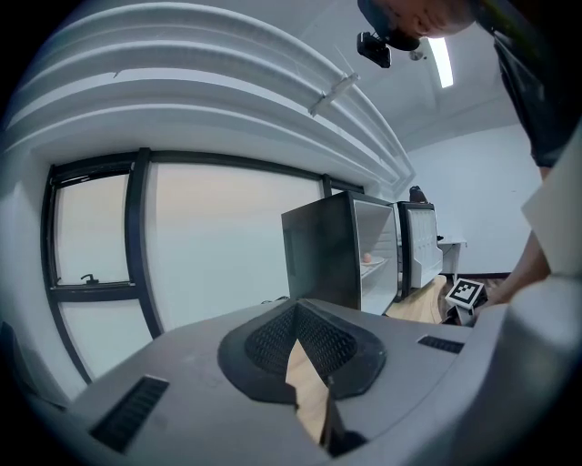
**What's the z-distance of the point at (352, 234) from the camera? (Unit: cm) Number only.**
33.3

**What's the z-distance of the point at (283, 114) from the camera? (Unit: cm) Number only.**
83.4

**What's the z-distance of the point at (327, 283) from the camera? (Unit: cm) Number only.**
41.1

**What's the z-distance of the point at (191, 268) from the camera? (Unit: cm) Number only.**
76.1

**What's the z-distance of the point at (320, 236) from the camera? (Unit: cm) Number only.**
42.3

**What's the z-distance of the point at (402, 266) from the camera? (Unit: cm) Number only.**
54.2

